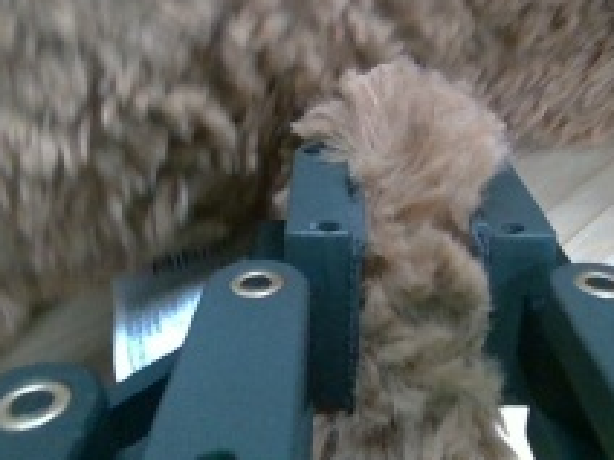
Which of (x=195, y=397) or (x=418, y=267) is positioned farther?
(x=418, y=267)

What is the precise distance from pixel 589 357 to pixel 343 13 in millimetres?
83

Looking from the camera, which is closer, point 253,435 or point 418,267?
point 253,435

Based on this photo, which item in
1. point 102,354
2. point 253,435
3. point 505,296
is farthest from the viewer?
point 102,354

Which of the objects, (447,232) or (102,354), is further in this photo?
(102,354)

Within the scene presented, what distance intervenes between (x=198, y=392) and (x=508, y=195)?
5.5 cm

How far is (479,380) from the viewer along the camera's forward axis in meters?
0.082

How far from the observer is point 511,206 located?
9.0 centimetres

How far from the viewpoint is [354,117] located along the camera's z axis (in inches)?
4.01

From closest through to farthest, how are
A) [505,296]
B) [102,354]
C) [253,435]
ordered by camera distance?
[253,435]
[505,296]
[102,354]

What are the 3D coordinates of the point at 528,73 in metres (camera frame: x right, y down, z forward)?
(0.056, -0.039, 0.153)

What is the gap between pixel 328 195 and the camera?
0.300ft

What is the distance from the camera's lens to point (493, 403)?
82 millimetres

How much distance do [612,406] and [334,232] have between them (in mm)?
39

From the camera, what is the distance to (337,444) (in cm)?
8.7

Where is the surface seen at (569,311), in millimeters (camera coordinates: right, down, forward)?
(29, 9, 69)

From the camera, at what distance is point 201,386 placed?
2.46 inches

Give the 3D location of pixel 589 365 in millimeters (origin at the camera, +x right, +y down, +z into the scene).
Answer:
(29, 14, 63)

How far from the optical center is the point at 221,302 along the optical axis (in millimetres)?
75

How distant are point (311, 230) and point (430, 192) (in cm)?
2.0

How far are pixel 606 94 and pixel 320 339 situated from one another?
12.1cm

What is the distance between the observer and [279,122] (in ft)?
0.389

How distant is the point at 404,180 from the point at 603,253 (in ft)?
0.355
